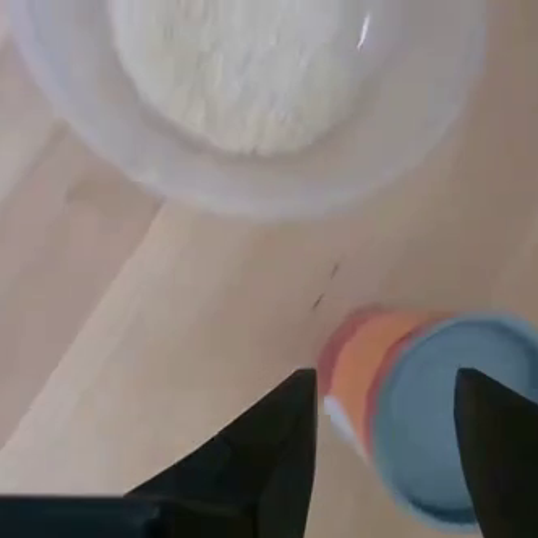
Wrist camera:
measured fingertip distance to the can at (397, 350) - 47 mm
